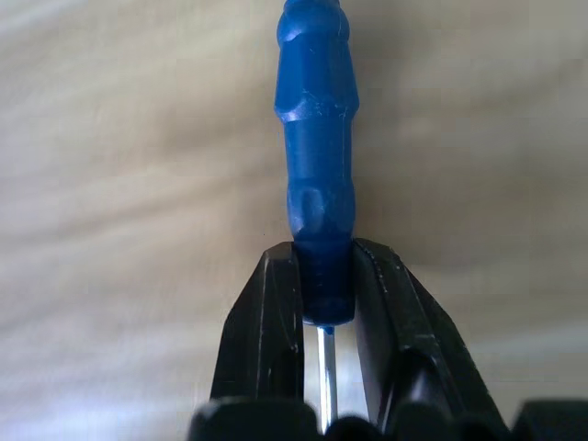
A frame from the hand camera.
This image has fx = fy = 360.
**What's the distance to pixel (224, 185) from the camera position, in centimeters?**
Somewhere near 11.9 centimeters.

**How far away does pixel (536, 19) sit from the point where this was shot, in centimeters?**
I'd estimate 10.0 centimeters.

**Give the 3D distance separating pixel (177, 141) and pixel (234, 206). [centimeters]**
Around 3.0 centimeters.

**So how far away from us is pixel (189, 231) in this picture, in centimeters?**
I'd estimate 12.2 centimeters.

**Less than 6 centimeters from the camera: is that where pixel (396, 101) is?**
No

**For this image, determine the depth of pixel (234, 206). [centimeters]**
It's 11.8 centimeters away.

